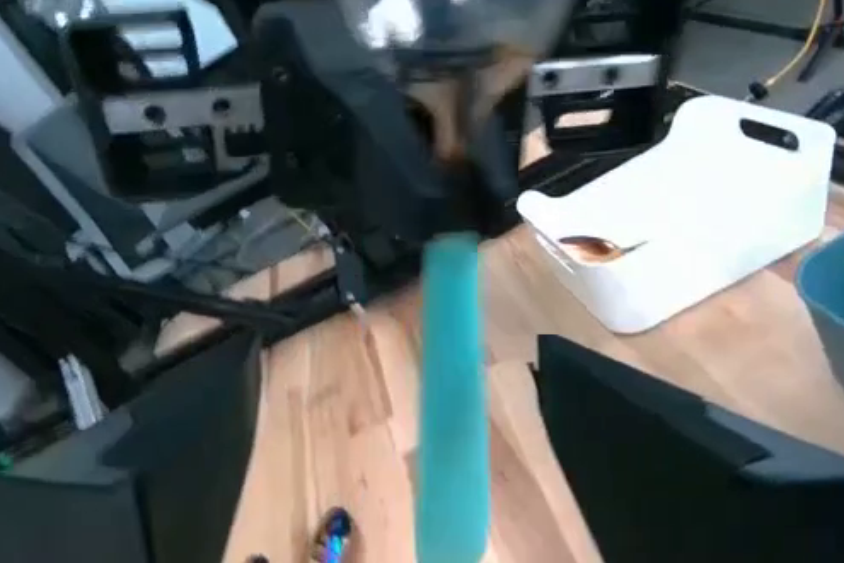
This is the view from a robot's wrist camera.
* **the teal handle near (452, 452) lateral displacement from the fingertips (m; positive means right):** 0.013
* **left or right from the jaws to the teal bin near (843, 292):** right
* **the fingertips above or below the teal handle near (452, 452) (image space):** above
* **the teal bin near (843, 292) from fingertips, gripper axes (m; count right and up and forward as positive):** 0.273, -0.074, 0.195
